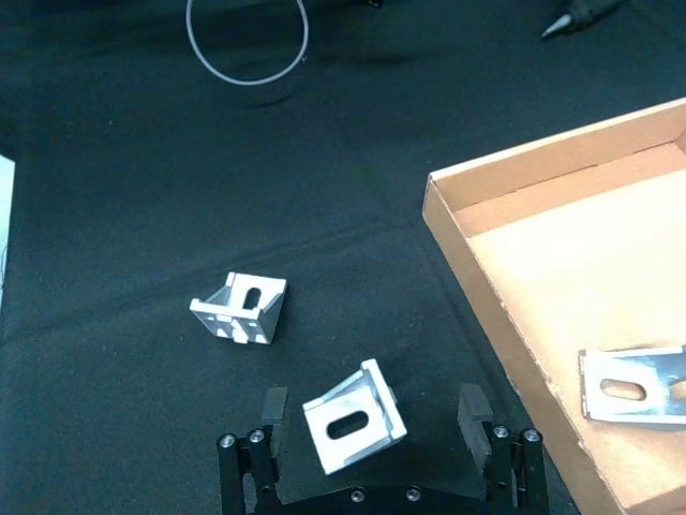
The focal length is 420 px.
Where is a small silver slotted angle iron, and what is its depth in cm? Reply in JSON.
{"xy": [354, 431], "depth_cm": 21.5}
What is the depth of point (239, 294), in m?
0.248
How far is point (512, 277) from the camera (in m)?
0.253
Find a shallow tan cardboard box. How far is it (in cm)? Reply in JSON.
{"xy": [515, 354], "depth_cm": 20.9}
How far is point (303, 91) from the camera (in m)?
0.342
